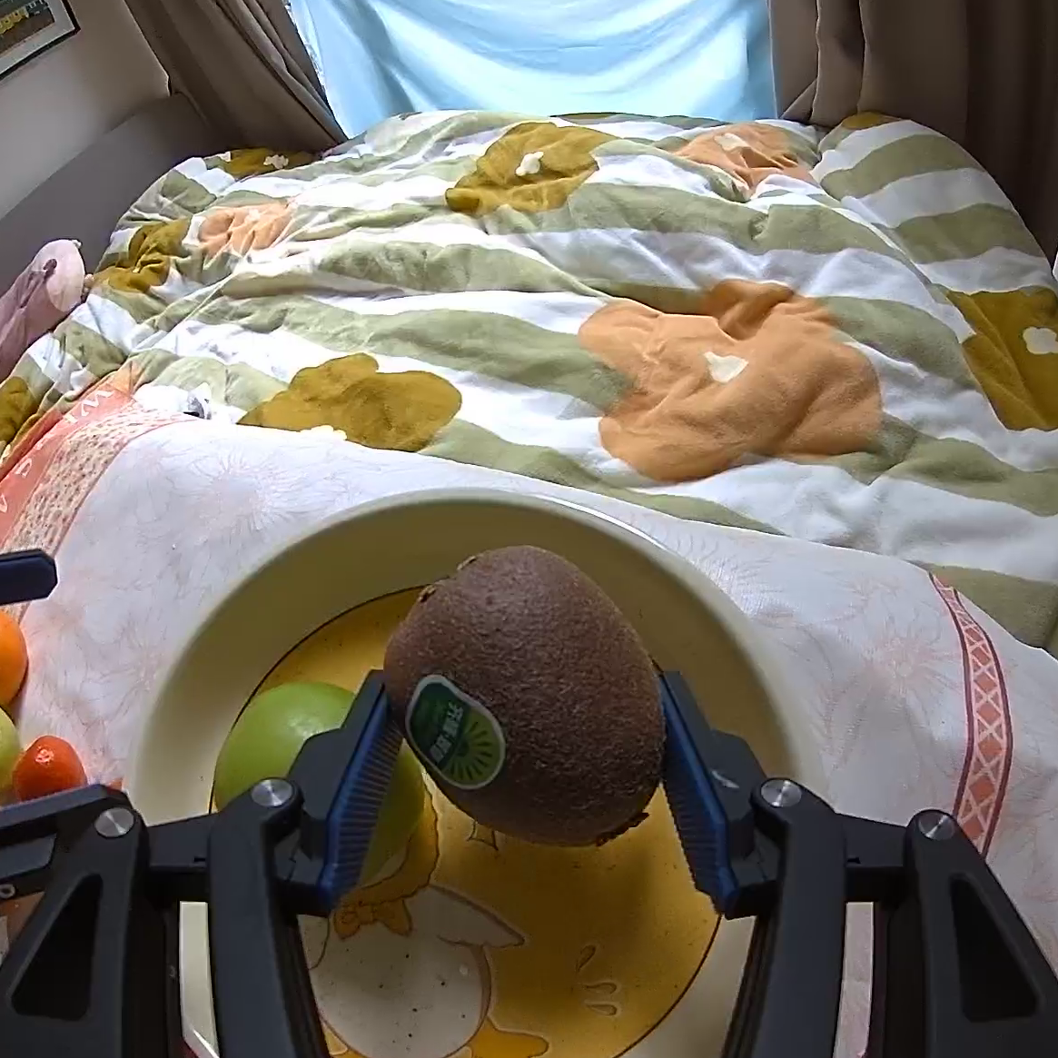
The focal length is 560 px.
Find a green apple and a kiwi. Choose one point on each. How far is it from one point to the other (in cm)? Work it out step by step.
Green apple: pixel (261, 748), depth ≈ 11.8 cm
Kiwi: pixel (519, 678), depth ≈ 9.0 cm
Offset in the image plane ≈ 6.9 cm
Depth offset = 11.8 - 9.0 = 2.8 cm
Straight-line distance = √(offset in the image plane² + depth offset²) = √(6.9² + 2.8²) = 7.4 cm
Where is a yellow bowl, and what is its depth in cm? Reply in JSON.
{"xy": [493, 965], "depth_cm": 11.7}
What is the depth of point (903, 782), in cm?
11.9
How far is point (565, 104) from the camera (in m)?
0.980
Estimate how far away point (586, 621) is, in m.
0.098
